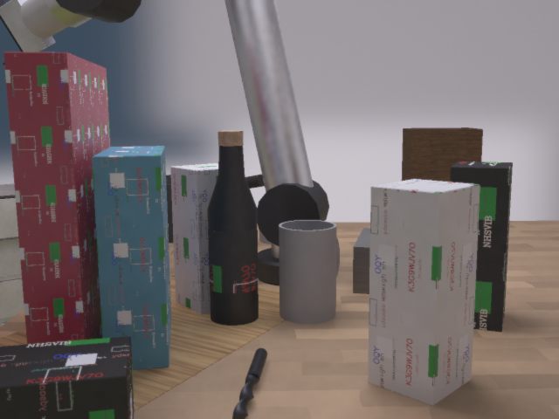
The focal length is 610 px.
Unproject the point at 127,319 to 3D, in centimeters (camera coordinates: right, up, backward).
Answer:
(-14.9, -10.9, -60.0)

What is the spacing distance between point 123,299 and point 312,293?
0.234 meters

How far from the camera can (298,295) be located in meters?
0.732

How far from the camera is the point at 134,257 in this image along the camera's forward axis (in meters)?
0.591

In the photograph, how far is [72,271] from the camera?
0.572 meters

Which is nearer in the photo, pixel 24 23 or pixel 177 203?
pixel 177 203

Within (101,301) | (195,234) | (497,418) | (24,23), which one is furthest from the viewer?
(24,23)

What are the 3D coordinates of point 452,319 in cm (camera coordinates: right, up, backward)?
(15.3, -9.8, -54.0)

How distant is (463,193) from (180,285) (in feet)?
1.374

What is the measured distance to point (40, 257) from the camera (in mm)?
567

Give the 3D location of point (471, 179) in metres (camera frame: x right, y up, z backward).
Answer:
(0.217, 0.034, -0.691)

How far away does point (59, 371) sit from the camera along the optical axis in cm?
45.4

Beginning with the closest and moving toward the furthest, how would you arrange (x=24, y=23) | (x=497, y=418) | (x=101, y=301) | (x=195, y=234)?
(x=497, y=418) → (x=101, y=301) → (x=195, y=234) → (x=24, y=23)

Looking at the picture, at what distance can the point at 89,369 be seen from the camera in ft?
1.497

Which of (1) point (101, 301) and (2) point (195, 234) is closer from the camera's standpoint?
(1) point (101, 301)

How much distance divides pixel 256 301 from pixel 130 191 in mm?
240

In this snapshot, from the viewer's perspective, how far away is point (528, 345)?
66.6 centimetres

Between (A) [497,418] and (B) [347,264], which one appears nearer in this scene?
(A) [497,418]

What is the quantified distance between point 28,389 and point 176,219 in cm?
38.4

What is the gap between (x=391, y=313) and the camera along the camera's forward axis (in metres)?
0.549

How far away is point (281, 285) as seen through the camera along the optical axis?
2.459 ft

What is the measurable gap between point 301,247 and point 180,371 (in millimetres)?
206

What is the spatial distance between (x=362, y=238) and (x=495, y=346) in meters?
0.278
